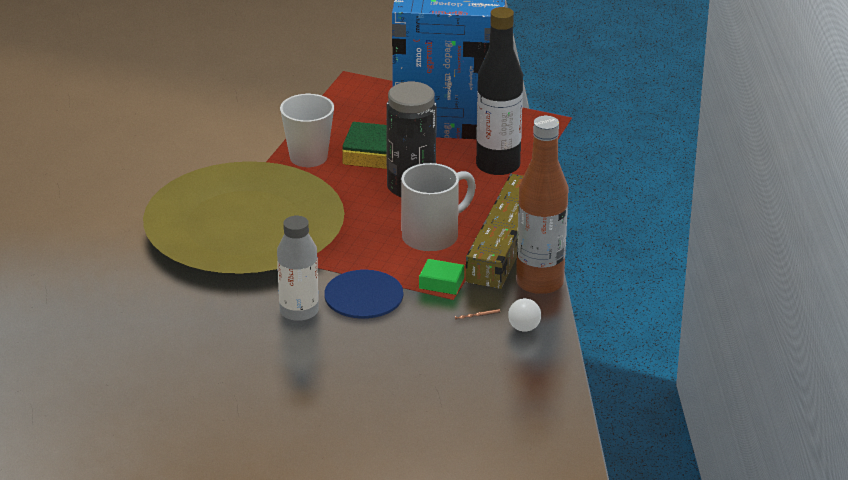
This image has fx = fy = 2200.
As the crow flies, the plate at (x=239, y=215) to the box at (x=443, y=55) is 0.36 metres.
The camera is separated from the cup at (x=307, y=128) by 2.93 metres.
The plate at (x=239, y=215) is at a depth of 2.87 metres.
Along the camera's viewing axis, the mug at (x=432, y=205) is 2.77 metres out.
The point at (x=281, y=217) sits 2.87 metres from the camera.
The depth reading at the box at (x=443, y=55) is 2.96 metres.
